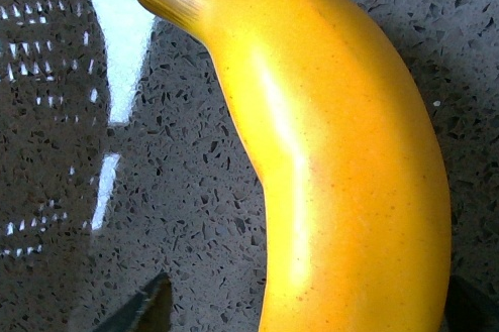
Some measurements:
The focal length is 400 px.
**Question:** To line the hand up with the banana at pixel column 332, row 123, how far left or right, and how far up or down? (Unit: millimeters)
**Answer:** Adjust 2 mm right and 46 mm up.

